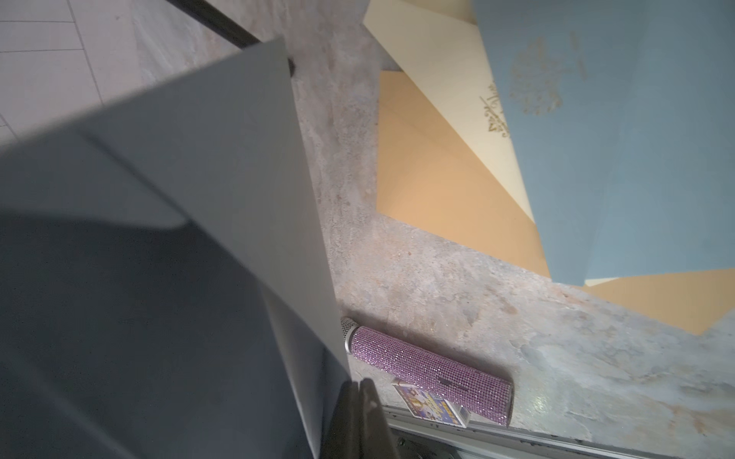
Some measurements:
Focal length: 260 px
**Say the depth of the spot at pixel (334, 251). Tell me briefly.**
Somewhere near 345 mm.

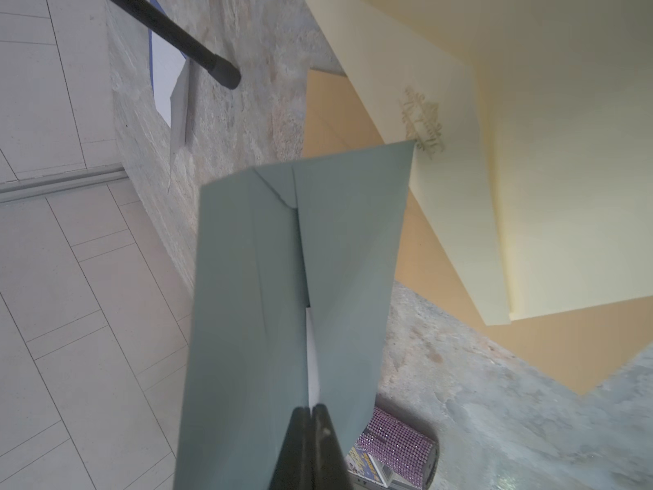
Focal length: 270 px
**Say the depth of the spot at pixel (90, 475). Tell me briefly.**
Somewhere near 483 mm.

